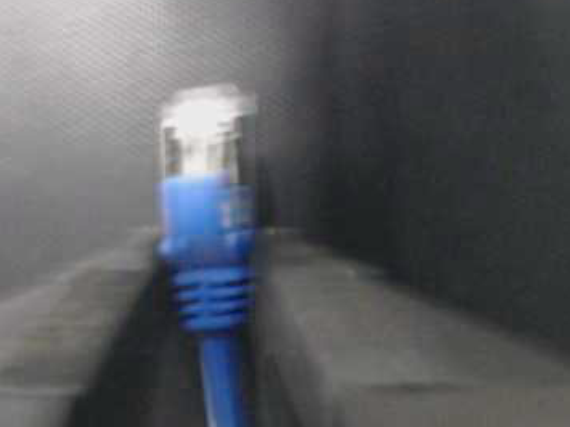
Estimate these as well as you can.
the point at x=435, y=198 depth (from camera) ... 14.9 centimeters.
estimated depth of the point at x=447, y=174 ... 15.0 centimeters.
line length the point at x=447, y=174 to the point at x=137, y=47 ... 4.9 centimeters.
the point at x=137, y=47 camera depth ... 15.3 centimeters.
